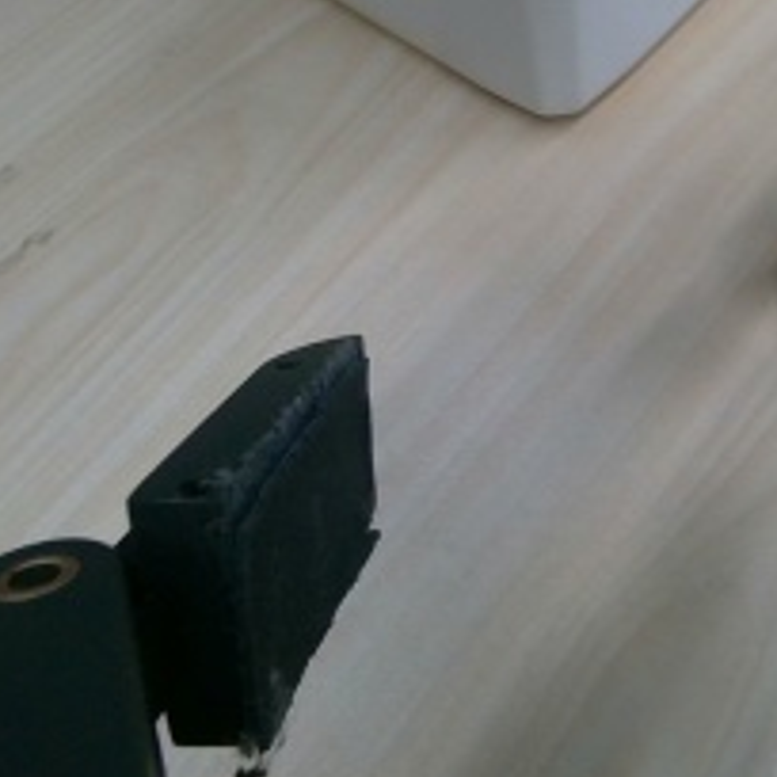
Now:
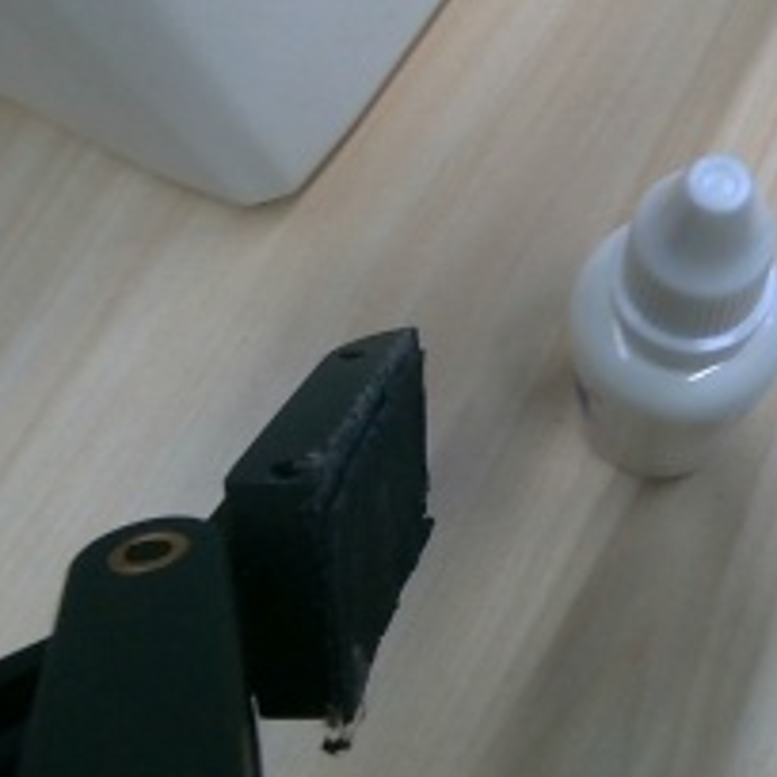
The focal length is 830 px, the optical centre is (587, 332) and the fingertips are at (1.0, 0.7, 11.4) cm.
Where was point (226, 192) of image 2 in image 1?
[532, 101]
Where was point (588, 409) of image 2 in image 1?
out of view
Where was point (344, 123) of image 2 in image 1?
[629, 63]
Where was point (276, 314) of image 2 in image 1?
[547, 199]
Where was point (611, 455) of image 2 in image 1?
out of view
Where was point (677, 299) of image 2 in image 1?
out of view
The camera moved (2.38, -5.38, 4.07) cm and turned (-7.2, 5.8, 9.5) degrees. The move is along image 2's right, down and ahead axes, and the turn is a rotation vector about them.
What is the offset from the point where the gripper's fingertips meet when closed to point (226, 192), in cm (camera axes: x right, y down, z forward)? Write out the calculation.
In image 1: (532, 101)
Lens distortion: small
With the camera's turn undone = (532, 101) rotated by (7.2, -5.8, -9.5) degrees = (394, 0)
Parallax in y = 0 - 192 = -192 px
Pixels from centre = 0 - 332 = -332 px
Depth = (focal length * move down - pixels from centre * move ahead) / parallax = (830 * (-5.38) - (-332) * 4.07) / (-192) = (-4465.4 - (-1351.24)) / (-192) = -3114.16 / (-192) = 16.2 cm
Right of the camera = (x - centre x) * depth / focal length = (226 - 587) * 16.2 / 830 = -7.0 cm
Down from the camera = (y - centre y) * depth / focal length = (192 - 332) * 16.2 / 830 = -2.7 cm
Offset = (right, down, depth) - fingertips = (-7.0, -2.7, 16.2) - (1.0, 0.7, 11.4) = (-8.0, -3.4, 4.8) cm
Between the fingers? no
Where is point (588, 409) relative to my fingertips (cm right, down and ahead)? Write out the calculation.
In image 1: out of view, so can't triangulate
Depth by eye ~ 14.2 cm
Right of the camera = (x - centre x) * depth / focal length = (588 - 587) * 14.2 / 830 = 0.0 cm
Down from the camera = (y - centre y) * depth / focal length = (409 - 332) * 14.2 / 830 = 1.3 cm
Offset = (right, down, depth) - fingertips = (0.0, 1.3, 14.2) - (1.0, 0.7, 11.4) = (-1.0, 0.6, 2.8) cm
Between the fingers? no
